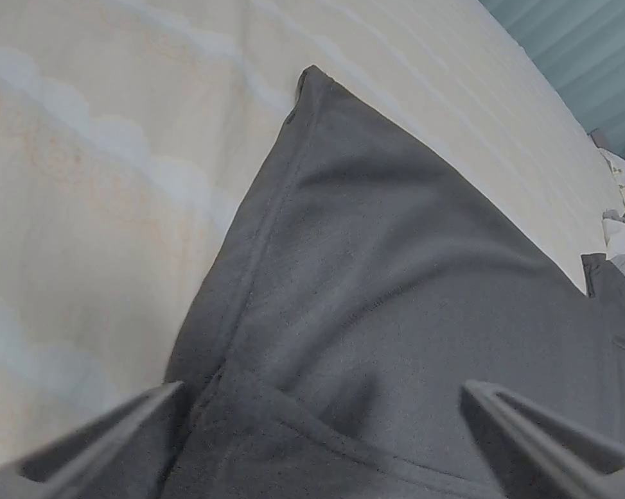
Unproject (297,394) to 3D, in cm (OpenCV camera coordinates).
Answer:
(-0.6, 5.1, 11.2)

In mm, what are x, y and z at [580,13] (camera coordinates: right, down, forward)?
(1121, -976, 942)

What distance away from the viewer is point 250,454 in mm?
99

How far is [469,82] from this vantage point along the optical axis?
0.357 metres

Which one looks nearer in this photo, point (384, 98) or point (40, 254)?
point (40, 254)

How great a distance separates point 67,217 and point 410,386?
146 millimetres

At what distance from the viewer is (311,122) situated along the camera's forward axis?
0.166 m

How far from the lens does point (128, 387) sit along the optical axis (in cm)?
9.0

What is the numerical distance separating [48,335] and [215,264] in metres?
0.060

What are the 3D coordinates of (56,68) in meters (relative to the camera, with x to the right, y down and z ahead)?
(-0.106, -0.072, 0.106)

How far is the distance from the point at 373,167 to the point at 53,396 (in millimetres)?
170

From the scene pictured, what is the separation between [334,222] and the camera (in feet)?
0.490

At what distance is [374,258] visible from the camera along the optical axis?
15.4 cm

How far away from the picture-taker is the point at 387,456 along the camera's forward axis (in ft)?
0.394

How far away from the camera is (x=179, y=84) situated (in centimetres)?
13.6

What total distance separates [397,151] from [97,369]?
18.5 centimetres

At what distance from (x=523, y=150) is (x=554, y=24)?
1.289m

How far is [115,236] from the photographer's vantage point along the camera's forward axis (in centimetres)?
10.3

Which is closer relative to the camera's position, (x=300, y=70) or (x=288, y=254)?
(x=288, y=254)

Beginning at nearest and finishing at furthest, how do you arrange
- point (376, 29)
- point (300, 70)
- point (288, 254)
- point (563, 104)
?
point (288, 254) → point (300, 70) → point (376, 29) → point (563, 104)

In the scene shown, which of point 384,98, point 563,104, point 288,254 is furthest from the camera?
point 563,104

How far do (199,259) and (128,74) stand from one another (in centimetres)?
8.8
